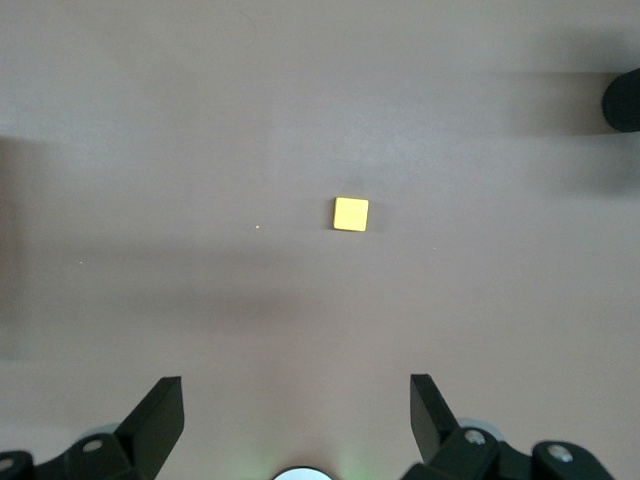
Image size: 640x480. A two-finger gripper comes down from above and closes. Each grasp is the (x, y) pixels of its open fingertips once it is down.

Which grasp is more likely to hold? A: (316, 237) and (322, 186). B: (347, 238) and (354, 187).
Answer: B

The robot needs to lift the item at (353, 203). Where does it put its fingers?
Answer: [[328, 212], [370, 213]]

